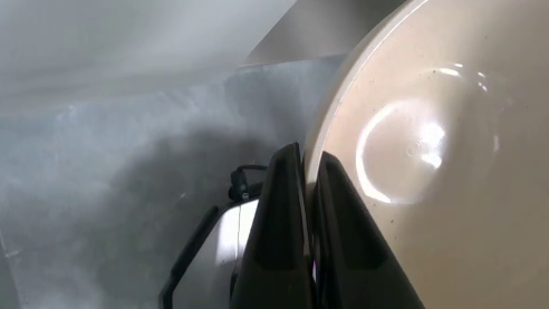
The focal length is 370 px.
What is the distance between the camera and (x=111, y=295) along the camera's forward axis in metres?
0.679

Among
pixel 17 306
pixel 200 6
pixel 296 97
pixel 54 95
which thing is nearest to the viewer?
pixel 200 6

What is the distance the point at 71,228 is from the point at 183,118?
0.947 ft

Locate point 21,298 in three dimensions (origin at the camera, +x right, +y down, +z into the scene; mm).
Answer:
(-447, 254, 623)

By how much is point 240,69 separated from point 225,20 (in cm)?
43.0

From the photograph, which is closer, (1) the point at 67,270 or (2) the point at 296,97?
(1) the point at 67,270

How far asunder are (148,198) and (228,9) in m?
0.475

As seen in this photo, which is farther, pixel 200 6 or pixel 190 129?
pixel 190 129

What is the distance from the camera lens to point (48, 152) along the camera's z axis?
64.2cm

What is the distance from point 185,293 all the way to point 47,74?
1.099ft

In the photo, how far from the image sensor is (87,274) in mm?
661

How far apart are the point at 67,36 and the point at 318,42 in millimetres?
516

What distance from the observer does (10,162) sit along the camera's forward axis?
24.43 inches

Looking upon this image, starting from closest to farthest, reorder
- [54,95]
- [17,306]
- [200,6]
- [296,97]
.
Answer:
1. [200,6]
2. [54,95]
3. [17,306]
4. [296,97]

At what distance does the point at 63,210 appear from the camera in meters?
0.648

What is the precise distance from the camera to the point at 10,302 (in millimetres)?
600

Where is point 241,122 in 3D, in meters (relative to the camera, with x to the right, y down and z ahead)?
(-0.071, -0.068, 0.778)

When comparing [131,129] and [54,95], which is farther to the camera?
[131,129]

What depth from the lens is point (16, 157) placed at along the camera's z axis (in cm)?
62.4

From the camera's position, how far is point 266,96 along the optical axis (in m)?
0.803

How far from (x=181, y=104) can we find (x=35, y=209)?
12.69 inches

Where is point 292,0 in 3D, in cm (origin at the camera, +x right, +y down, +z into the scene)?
(1.7, -14.4, 34.9)

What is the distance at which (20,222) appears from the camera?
0.623 m
